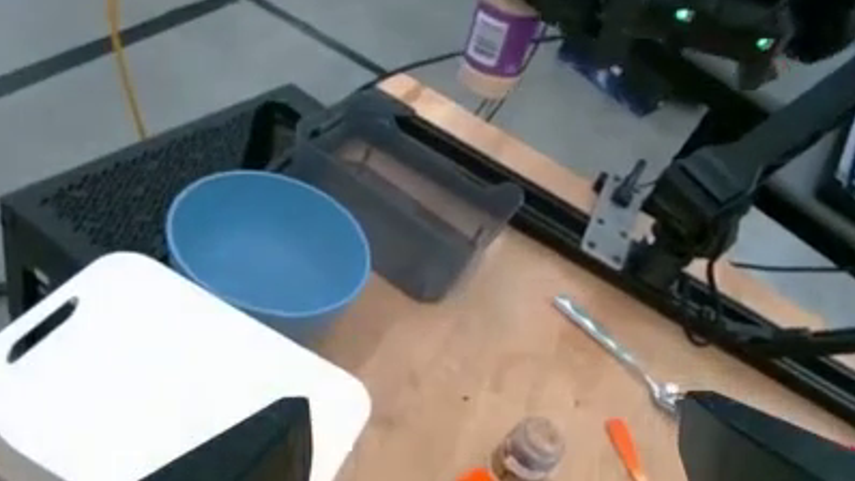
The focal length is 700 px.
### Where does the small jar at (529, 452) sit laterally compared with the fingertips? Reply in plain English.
The arm's lateral step to align the jaws with the small jar at (529, 452) is 2.4 in to the right.

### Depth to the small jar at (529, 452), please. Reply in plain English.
The depth of the small jar at (529, 452) is 19.4 in.

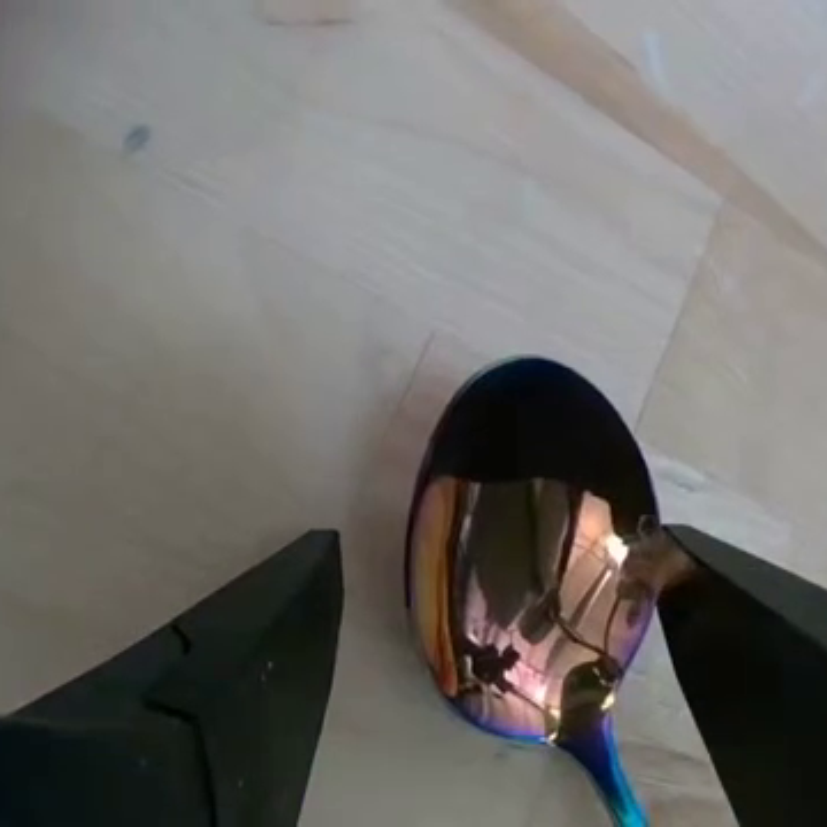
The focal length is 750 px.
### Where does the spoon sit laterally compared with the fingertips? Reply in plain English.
The arm's lateral step to align the jaws with the spoon is 0.2 in to the right.

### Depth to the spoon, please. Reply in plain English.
The depth of the spoon is 4.1 in.

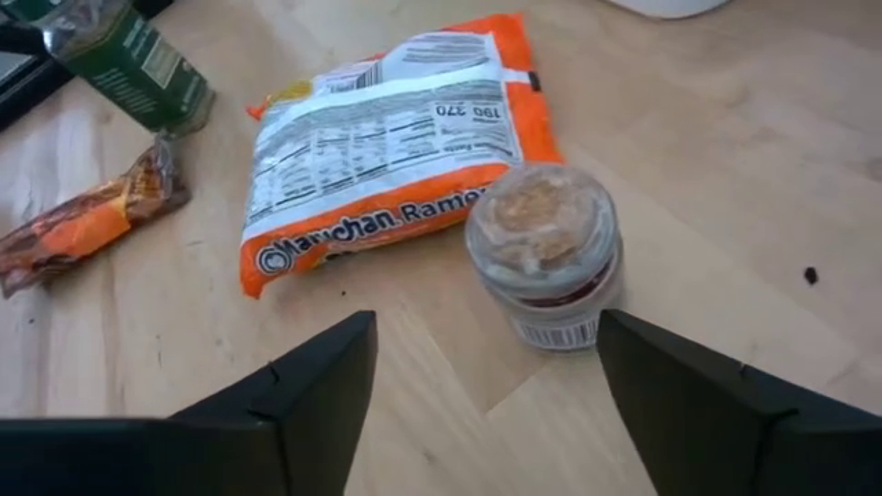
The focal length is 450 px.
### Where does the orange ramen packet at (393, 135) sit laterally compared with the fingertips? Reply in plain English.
The arm's lateral step to align the jaws with the orange ramen packet at (393, 135) is 1.2 in to the left.

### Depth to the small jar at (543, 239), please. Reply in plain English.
The depth of the small jar at (543, 239) is 4.2 in.

